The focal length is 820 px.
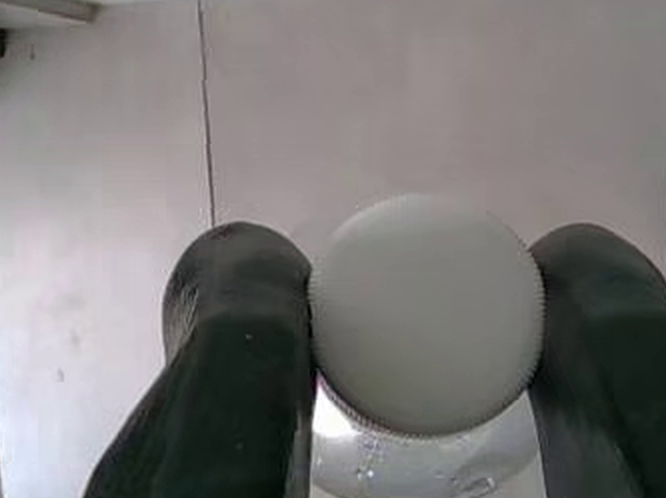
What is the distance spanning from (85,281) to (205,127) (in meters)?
0.189

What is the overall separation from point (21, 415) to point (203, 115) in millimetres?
354

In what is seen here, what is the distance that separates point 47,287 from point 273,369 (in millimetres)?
739

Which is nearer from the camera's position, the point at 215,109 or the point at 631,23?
the point at 631,23

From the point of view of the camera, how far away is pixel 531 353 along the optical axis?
0.282ft

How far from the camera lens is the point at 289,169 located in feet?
2.232

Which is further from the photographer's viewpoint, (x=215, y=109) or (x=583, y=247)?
(x=215, y=109)

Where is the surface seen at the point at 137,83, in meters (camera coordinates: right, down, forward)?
(-0.168, -0.143, 0.699)

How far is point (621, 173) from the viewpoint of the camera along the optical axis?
0.607 metres

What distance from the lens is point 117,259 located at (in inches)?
29.17

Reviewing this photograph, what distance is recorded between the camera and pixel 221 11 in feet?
2.190

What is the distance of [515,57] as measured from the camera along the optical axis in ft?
2.008

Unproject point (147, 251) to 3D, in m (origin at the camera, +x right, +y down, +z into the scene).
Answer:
(-0.166, 0.001, 0.732)

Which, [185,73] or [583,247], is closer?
[583,247]

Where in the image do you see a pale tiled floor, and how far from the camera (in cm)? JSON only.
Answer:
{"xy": [77, 219], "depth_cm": 74.2}

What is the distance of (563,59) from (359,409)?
1.864 ft

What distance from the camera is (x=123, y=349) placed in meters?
0.759

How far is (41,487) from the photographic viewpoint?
80.9 cm
